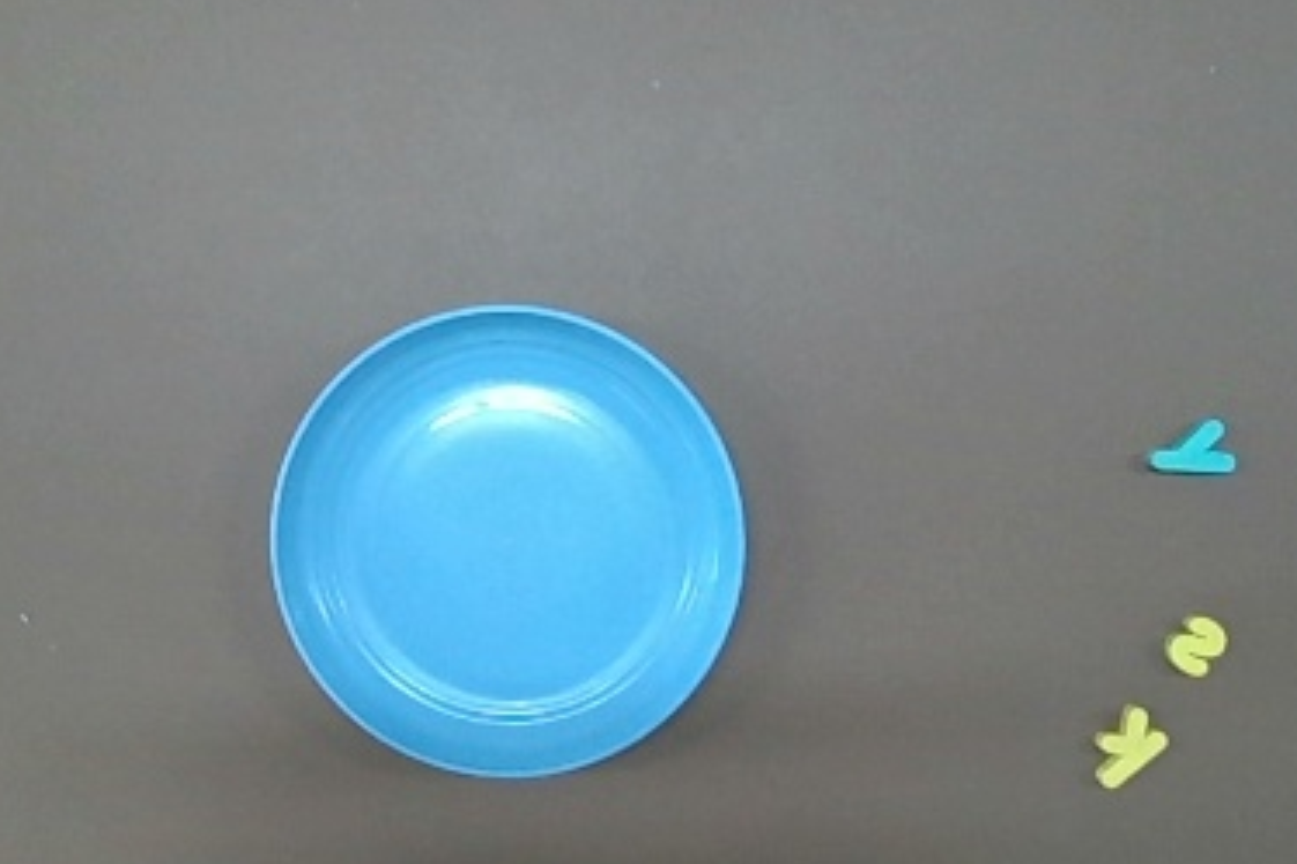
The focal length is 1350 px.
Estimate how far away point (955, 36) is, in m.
0.562
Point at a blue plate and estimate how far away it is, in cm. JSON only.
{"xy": [504, 515], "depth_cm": 57.5}
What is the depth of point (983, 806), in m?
0.583
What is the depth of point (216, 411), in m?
0.584
